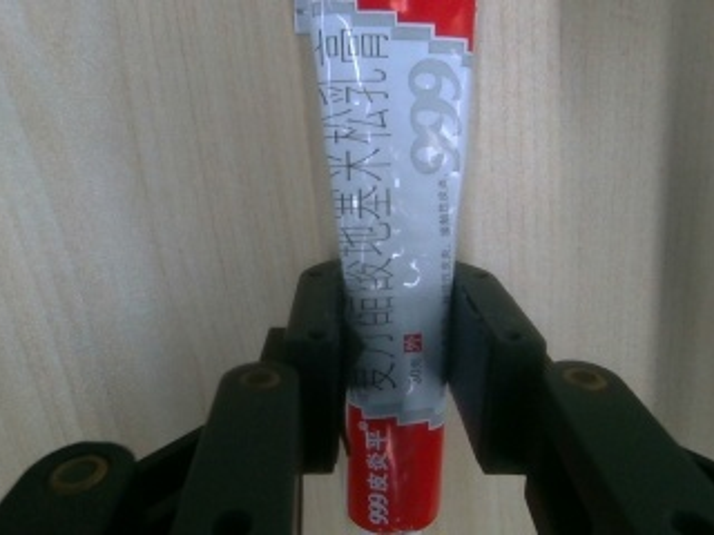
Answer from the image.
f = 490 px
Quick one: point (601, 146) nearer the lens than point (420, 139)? no
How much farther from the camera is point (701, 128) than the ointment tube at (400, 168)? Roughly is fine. 3 cm
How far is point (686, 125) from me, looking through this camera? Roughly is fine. 10 cm
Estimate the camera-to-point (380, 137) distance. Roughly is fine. 7 cm
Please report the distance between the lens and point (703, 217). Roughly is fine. 11 cm
